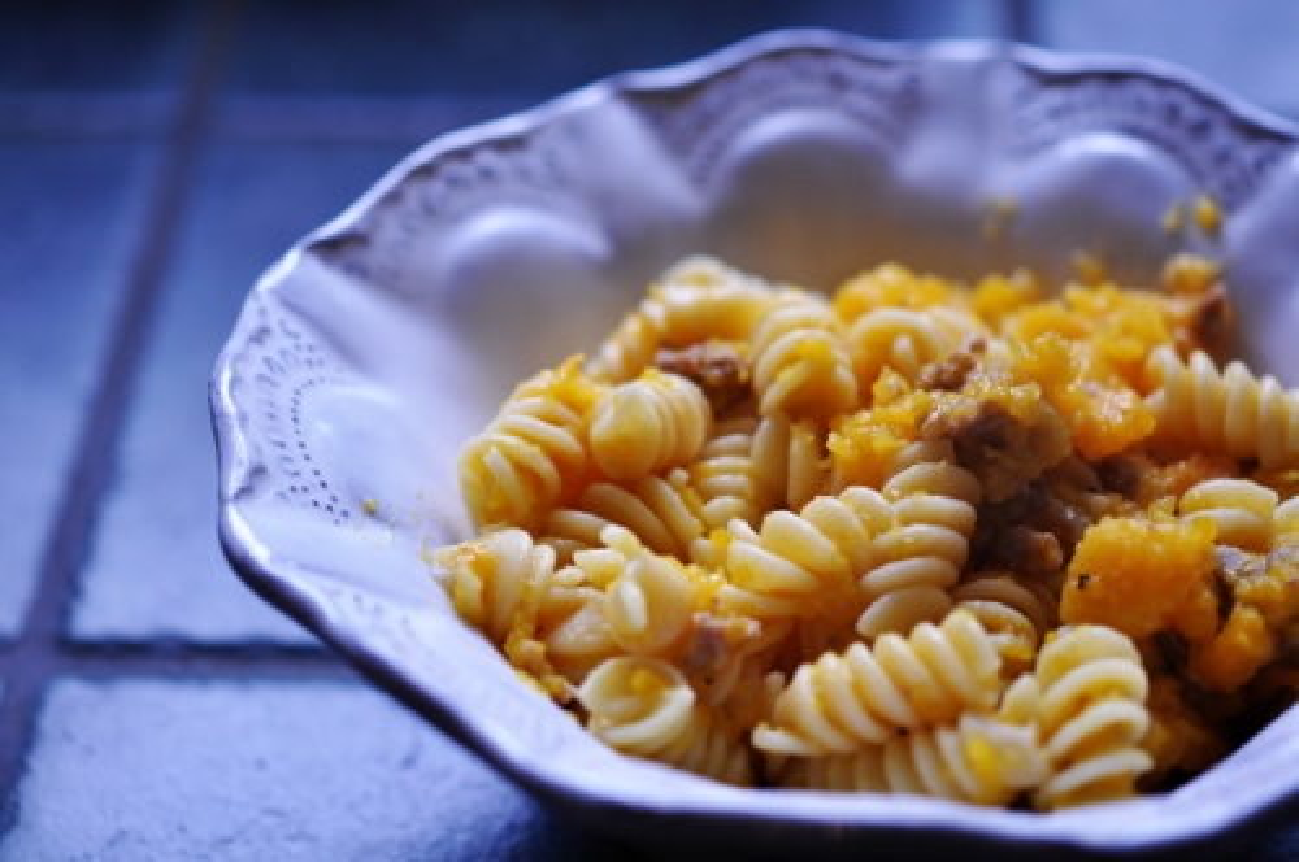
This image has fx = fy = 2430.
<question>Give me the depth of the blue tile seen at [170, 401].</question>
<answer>43.3 cm</answer>
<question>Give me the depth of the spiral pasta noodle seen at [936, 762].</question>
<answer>30.3 cm</answer>
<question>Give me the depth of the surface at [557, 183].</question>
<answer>39.2 cm</answer>
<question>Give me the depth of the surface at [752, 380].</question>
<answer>36.2 cm</answer>
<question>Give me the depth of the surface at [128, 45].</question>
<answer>51.0 cm</answer>
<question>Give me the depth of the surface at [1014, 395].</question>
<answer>33.0 cm</answer>
